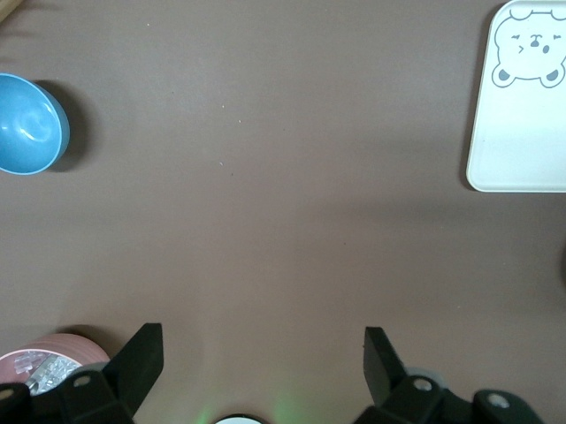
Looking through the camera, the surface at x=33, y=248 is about 577 mm away.
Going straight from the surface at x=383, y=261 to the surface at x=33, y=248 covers 595 mm.
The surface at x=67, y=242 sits 574 mm from the camera.
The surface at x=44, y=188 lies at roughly 547 mm from the camera.
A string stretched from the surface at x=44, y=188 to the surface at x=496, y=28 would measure 720 mm.
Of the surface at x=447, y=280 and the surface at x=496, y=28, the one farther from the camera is the surface at x=447, y=280.
